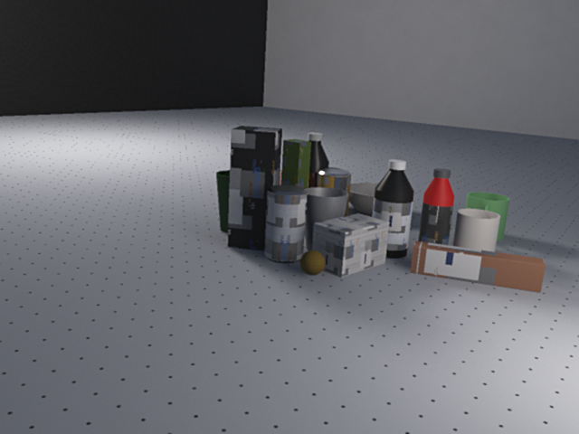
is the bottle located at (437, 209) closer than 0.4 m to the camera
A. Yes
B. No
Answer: B
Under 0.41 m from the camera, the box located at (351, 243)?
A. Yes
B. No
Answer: B
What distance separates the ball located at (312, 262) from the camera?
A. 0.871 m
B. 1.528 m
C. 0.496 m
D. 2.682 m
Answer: A
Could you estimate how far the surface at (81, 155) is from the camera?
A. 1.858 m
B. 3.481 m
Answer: A
